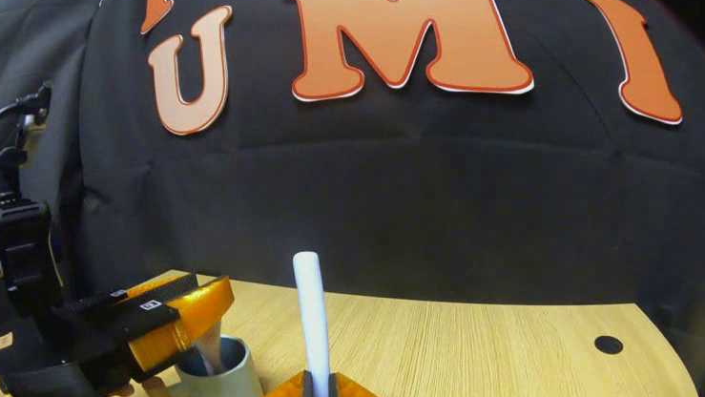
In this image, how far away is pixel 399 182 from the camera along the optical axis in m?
0.494

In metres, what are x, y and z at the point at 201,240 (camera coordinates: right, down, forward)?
(-0.374, 0.109, 0.690)

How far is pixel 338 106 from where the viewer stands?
492 mm

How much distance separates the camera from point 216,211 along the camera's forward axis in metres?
0.648

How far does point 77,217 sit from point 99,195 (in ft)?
0.419

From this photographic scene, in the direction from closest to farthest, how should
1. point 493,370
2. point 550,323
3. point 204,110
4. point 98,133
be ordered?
point 493,370
point 550,323
point 204,110
point 98,133

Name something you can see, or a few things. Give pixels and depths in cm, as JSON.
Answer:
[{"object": "wooden desktop", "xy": [485, 391], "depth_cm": 28.4}, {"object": "white toothbrush", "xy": [311, 314], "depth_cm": 12.9}]

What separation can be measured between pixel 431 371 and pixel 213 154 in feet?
2.015

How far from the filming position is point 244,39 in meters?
0.511

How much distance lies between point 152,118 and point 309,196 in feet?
1.638

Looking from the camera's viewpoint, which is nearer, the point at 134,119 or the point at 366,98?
the point at 366,98

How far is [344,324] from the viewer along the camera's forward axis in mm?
478

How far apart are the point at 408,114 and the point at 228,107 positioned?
35.5 centimetres

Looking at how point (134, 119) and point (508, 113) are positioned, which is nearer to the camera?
point (508, 113)

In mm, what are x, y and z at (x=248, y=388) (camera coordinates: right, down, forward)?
(-95, 202, 225)

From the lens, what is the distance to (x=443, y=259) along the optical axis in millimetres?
498

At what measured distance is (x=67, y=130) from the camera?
24.48 inches

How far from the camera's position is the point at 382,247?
53.5 cm
